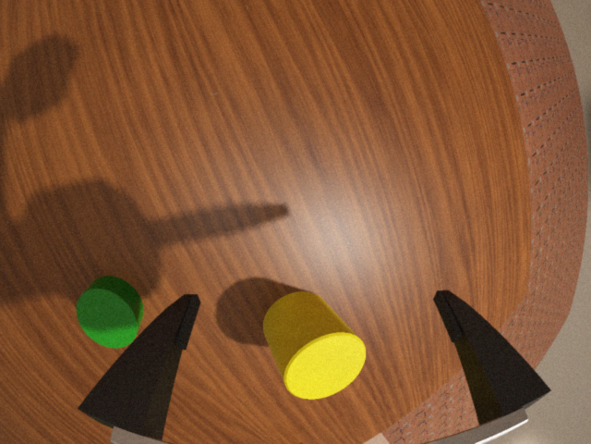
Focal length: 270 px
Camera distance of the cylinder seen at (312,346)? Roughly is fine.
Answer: 128 millimetres
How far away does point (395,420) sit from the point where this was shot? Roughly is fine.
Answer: 272 millimetres
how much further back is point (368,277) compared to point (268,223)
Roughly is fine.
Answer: 34 millimetres
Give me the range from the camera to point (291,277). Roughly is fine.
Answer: 179 millimetres
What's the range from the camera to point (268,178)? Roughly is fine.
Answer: 162 millimetres
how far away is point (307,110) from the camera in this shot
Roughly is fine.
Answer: 161 millimetres
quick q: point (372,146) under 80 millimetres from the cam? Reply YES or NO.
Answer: NO
